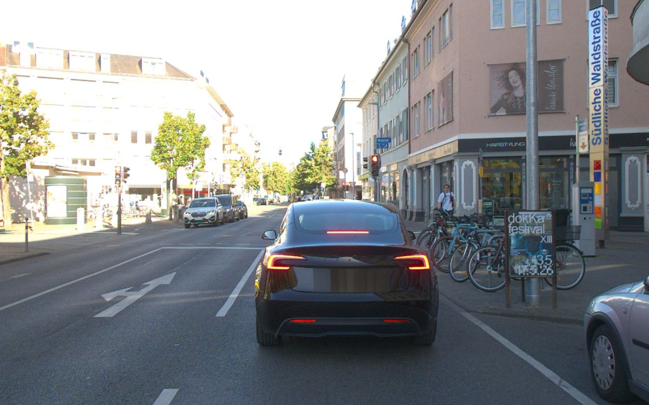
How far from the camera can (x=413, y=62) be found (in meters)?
38.9

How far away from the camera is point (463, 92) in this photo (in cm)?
2733

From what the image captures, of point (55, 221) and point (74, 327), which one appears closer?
point (74, 327)

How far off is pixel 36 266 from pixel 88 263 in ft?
4.15

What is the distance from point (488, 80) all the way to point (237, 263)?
16744mm

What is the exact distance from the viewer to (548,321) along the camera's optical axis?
25.3 feet

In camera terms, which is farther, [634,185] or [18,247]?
[634,185]

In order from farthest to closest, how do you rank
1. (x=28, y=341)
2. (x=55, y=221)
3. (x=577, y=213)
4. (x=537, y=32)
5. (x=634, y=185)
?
(x=55, y=221), (x=634, y=185), (x=577, y=213), (x=537, y=32), (x=28, y=341)

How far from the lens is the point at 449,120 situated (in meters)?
28.9

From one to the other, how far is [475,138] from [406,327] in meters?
22.5

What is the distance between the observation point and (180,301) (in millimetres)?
9235

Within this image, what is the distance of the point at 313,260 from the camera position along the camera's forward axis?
582 cm

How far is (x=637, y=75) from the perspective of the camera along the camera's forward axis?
12.5 meters

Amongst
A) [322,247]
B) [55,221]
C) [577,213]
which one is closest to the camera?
[322,247]

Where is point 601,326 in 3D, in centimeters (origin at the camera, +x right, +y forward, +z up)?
(224, 510, -95)

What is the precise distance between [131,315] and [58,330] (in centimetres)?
102

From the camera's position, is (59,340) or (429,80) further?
(429,80)

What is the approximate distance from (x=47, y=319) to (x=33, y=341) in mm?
1421

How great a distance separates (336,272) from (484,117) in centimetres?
2273

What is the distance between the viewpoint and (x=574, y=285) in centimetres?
984

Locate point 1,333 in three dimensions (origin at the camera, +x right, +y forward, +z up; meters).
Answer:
(-3.68, 7.21, -1.43)

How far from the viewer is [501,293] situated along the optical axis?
32.1 ft

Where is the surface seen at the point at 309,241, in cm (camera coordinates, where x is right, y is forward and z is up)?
(-14, 581, -34)
